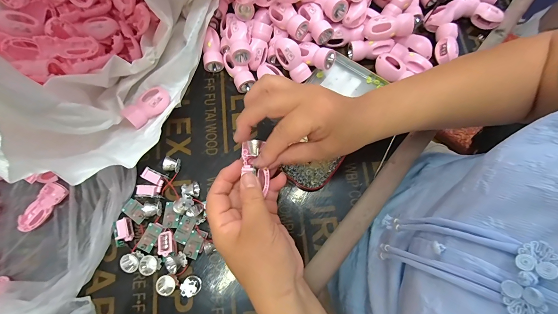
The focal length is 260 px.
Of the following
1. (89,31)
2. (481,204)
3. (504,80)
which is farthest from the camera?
(89,31)

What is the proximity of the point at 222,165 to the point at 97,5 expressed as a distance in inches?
11.17

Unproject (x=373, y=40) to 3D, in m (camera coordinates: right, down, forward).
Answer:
(0.141, -0.174, 0.390)

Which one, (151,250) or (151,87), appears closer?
(151,250)

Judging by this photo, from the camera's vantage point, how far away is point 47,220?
1.143ft

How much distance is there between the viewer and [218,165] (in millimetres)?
377

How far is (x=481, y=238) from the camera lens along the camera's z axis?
190mm

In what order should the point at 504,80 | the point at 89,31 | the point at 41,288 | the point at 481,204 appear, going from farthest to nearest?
the point at 89,31, the point at 41,288, the point at 504,80, the point at 481,204

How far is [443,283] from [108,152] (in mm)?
375

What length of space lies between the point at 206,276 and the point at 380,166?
0.281 m

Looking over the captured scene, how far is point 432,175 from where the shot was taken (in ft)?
1.157

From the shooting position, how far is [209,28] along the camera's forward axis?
15.69 inches

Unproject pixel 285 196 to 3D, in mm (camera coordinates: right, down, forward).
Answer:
(9, 55, 363)

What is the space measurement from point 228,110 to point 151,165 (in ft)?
0.446

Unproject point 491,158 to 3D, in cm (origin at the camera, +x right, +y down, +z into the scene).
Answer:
(17.8, 0.1, 21.9)

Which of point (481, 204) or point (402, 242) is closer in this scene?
point (481, 204)

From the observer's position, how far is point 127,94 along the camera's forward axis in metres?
0.363

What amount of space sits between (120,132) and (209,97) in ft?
0.435

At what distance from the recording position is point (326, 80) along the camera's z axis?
40.9 cm

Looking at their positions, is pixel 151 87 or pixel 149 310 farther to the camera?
pixel 151 87

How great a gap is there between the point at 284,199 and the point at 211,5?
0.963ft

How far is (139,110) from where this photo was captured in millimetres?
355

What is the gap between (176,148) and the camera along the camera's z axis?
381mm
